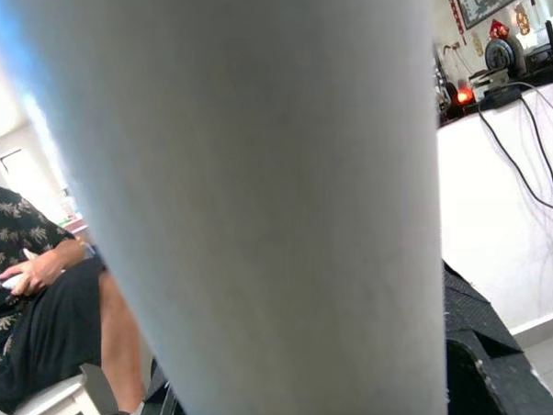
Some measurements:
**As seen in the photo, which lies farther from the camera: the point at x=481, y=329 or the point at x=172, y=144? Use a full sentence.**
Of the two, the point at x=481, y=329 and the point at x=172, y=144, the farther is the point at x=481, y=329.

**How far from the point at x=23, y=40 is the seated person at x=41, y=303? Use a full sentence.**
From the seated person at x=41, y=303 to the point at x=23, y=40 it is 1122mm.

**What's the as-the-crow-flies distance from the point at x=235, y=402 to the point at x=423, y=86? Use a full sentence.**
Measured in 3D, the distance from the point at x=235, y=402 to the point at x=423, y=86 is 57mm.

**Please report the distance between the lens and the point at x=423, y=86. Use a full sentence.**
The picture puts the point at x=423, y=86 at a depth of 50mm.

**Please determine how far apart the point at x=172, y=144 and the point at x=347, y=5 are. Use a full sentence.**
The distance of the point at x=172, y=144 from the point at x=347, y=5 is about 25mm.

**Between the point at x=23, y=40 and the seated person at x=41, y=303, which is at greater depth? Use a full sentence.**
Checking the point at x=23, y=40 against the seated person at x=41, y=303, the farther from the camera turns out to be the seated person at x=41, y=303.

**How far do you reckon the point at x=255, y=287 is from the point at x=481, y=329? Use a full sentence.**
The 3D distance between the point at x=255, y=287 and the point at x=481, y=329 comes to 45mm.

